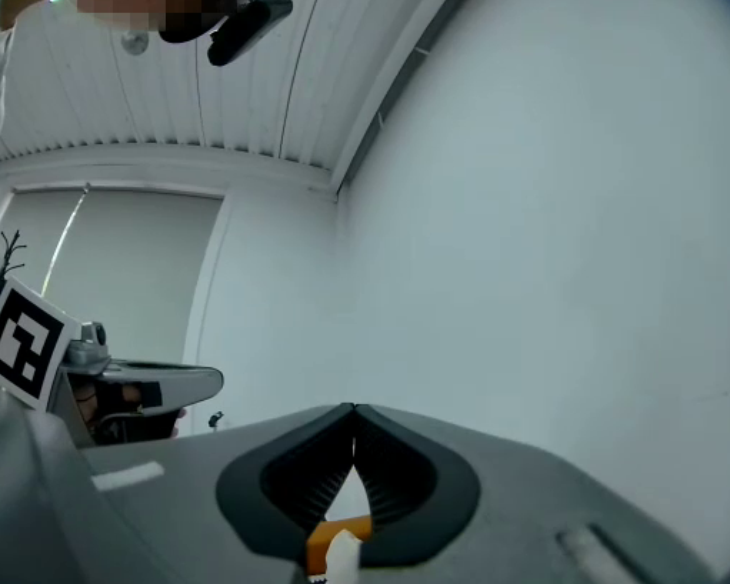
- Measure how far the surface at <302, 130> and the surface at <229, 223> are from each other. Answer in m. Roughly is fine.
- 1.0 m
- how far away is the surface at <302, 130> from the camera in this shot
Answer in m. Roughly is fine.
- 1.5 m
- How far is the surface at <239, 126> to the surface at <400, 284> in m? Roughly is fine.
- 1.8 m
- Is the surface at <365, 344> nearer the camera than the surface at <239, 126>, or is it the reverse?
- the surface at <365, 344>
